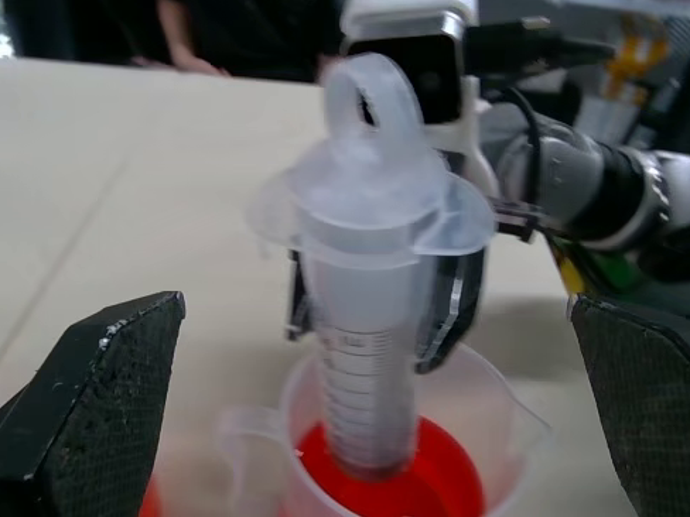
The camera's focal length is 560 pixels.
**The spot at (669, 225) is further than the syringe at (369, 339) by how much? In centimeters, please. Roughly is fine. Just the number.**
19

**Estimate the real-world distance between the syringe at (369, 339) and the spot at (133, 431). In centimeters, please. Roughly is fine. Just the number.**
8

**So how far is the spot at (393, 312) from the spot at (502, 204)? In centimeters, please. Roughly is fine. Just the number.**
9

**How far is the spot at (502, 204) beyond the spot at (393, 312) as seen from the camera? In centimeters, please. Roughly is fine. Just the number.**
7

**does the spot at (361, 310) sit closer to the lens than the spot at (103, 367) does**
No.

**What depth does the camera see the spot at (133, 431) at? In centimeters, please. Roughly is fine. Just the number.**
8

